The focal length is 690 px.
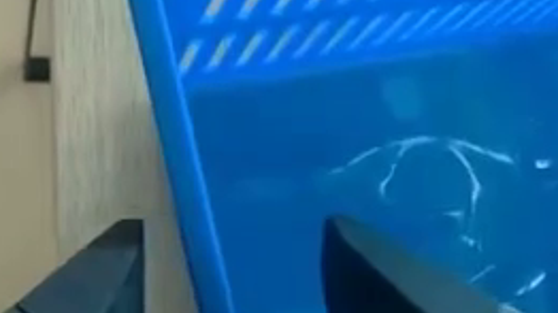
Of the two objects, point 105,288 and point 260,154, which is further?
point 260,154

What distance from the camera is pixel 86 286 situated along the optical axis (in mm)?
77

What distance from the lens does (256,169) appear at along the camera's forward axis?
0.172 meters

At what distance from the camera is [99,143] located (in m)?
0.144

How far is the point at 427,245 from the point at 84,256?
0.119 metres

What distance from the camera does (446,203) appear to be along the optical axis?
0.193 m

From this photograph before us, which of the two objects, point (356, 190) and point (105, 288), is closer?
point (105, 288)

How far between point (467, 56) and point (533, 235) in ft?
0.174

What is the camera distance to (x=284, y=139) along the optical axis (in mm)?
176

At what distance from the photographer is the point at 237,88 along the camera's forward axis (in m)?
0.173

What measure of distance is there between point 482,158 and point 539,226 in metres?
0.026

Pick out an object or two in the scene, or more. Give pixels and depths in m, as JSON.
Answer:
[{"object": "blue basket", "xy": [467, 165], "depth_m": 0.197}]

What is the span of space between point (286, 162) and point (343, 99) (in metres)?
0.024

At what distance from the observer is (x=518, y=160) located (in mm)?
204

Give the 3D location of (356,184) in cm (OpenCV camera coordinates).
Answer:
(1.9, 0.7, 18.2)

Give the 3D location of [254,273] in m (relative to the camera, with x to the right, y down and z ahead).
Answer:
(-0.006, 0.028, 0.166)

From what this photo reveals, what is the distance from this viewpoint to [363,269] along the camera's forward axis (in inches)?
3.62
